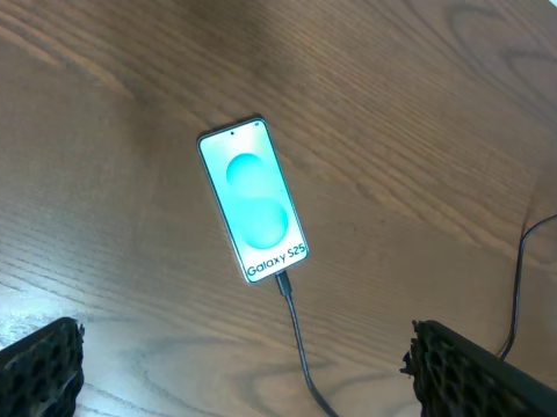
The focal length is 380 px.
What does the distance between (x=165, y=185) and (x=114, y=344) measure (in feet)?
0.475

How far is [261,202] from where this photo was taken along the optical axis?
0.359m

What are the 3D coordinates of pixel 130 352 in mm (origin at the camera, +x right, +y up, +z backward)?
(-130, -127, -320)

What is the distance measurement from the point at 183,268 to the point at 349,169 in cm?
20.1

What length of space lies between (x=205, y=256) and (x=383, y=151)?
8.97 inches

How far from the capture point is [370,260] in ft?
1.399

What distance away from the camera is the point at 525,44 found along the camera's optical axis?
522mm

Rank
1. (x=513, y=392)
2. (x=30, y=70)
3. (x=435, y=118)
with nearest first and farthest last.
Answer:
1. (x=513, y=392)
2. (x=30, y=70)
3. (x=435, y=118)

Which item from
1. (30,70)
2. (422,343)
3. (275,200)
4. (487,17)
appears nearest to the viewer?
(422,343)

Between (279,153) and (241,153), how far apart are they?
0.139ft

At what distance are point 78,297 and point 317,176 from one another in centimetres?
25.0

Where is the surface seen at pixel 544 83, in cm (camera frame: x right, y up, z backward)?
(36.0, 17.0, -54.2)

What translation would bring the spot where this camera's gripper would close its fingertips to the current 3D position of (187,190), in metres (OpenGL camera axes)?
(-0.073, 0.050, -0.241)

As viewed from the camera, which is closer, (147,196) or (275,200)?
(147,196)

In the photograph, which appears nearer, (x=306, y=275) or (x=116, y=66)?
(x=116, y=66)

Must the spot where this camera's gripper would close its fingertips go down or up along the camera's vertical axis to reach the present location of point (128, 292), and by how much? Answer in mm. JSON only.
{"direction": "down", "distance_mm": 39}

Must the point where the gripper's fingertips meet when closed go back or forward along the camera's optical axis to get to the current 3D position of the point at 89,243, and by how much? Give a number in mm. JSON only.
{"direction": "forward", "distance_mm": 207}

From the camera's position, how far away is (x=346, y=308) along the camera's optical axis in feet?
1.362

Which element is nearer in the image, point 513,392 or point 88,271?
point 513,392

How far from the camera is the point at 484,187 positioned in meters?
0.499

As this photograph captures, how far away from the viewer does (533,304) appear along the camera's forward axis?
54.9cm

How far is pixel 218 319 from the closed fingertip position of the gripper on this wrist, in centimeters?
27.2

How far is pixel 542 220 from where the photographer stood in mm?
551

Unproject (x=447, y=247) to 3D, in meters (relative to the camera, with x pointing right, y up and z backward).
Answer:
(0.203, -0.047, -0.476)

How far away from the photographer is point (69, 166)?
0.293 metres

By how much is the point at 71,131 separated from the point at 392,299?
1.224ft

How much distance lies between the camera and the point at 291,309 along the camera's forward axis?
0.384m
